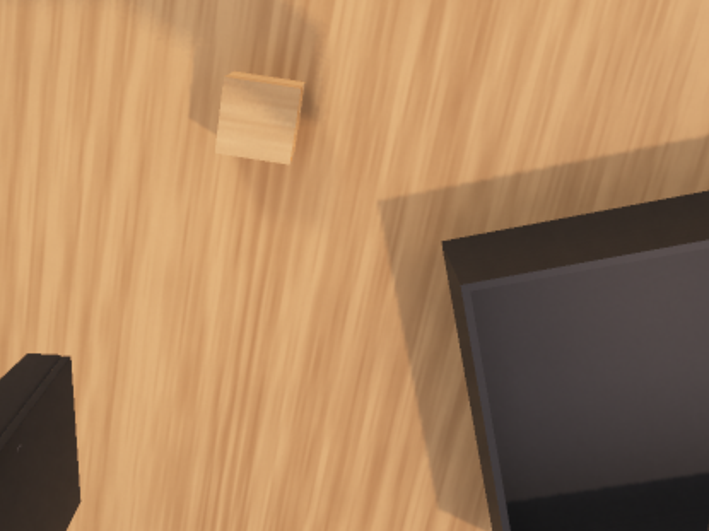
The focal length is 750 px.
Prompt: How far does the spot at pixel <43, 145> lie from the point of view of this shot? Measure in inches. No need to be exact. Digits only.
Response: 8

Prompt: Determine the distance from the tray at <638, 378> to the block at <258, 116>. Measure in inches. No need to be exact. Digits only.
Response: 5

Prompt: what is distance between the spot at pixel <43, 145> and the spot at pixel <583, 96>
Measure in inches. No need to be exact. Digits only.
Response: 6

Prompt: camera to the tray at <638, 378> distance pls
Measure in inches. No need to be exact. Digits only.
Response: 9

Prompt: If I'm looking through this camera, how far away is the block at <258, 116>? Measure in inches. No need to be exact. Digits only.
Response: 7

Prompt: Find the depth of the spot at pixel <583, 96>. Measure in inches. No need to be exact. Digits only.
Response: 8

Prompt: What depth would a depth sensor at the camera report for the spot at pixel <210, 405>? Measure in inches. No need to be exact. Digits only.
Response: 9

